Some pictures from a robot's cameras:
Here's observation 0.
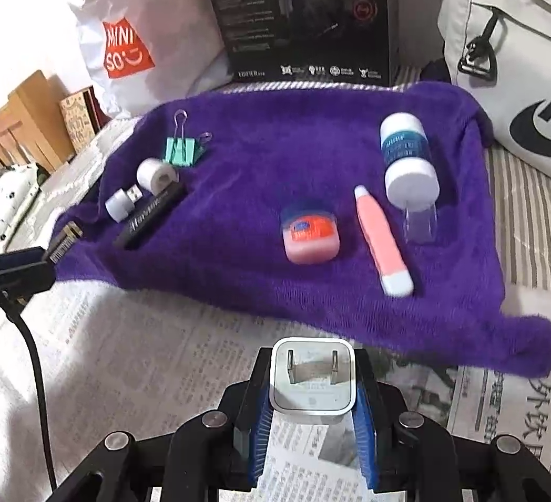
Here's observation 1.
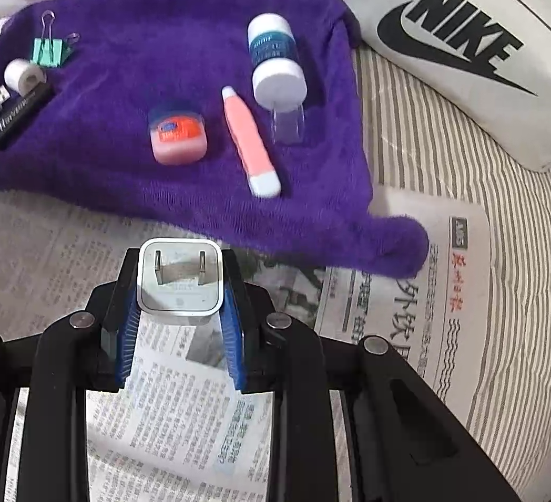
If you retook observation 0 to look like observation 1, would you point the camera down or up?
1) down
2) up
1
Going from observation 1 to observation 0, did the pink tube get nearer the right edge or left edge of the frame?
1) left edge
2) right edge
2
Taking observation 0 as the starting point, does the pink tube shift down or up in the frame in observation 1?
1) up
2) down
1
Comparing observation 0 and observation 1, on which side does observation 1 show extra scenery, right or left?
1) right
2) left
1
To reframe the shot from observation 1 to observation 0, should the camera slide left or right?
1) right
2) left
2
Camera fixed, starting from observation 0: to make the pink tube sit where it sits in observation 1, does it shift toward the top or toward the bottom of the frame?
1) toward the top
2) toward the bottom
1
